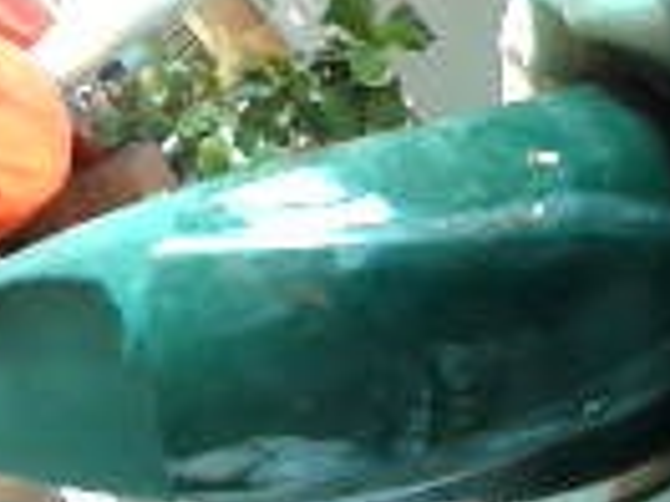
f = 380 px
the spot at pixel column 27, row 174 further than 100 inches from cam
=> No
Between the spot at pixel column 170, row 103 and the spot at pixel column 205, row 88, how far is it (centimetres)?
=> 25.2 centimetres
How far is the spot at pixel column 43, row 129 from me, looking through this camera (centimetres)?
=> 165.9 centimetres
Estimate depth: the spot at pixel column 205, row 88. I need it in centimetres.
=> 226.4 centimetres
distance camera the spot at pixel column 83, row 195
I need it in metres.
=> 2.474 metres
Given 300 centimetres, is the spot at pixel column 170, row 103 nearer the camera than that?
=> Yes
